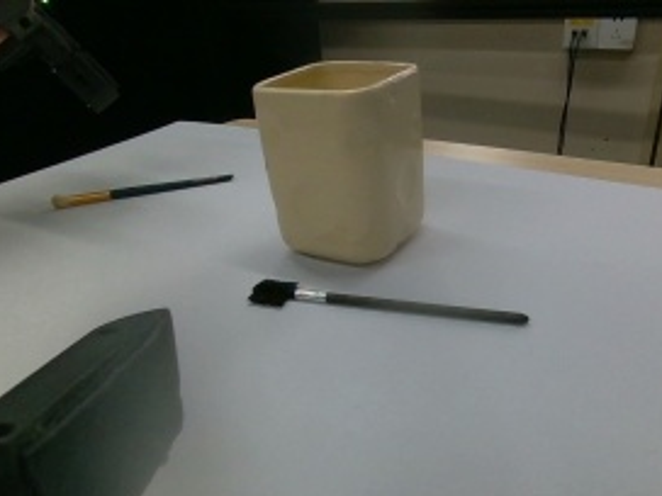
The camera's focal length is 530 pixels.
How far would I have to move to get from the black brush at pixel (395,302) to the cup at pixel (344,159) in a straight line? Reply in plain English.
roughly 85 mm

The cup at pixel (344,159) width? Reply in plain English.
About 97 mm.

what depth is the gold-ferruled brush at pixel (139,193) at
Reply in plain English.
478 mm, roughly.

